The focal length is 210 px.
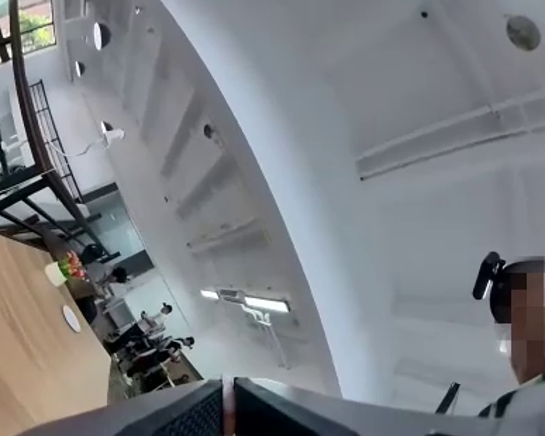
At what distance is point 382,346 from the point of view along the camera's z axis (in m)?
2.09

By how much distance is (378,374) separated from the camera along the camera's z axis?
1992 mm

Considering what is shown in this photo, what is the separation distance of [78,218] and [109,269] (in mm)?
1004

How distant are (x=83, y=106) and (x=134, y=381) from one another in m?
8.61

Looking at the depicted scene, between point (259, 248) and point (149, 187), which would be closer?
point (259, 248)

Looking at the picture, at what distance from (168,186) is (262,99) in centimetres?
612.7

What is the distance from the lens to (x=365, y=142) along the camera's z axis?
2.24 m

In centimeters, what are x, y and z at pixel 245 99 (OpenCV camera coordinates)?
(-16.8, -90.2, 157.1)

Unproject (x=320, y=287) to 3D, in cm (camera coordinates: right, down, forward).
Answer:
(37.5, 51.0, 156.2)

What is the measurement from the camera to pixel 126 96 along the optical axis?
604.4cm

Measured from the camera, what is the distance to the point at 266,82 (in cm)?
182.5

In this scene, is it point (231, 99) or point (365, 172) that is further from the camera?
point (365, 172)

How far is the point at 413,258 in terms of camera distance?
2129 millimetres

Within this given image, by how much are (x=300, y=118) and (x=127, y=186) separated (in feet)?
21.14

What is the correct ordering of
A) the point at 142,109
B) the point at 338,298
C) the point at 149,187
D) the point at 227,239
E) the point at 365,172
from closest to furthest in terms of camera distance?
1. the point at 338,298
2. the point at 365,172
3. the point at 227,239
4. the point at 142,109
5. the point at 149,187

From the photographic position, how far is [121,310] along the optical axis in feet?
15.95

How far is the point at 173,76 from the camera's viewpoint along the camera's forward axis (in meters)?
4.18

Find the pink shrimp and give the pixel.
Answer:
(226, 415)
